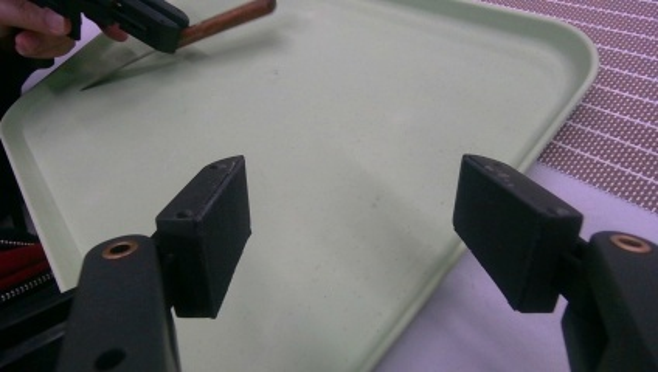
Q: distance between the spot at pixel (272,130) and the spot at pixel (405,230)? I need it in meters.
That's roughly 0.103 meters.

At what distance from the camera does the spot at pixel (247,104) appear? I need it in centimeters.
It's about 22.3 centimeters away.

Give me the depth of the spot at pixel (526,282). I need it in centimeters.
About 7.6 centimeters.

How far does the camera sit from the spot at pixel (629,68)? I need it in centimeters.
It's about 15.8 centimeters away.

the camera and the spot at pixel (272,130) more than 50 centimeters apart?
No.

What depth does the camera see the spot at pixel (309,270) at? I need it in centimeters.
That's 15.2 centimeters.

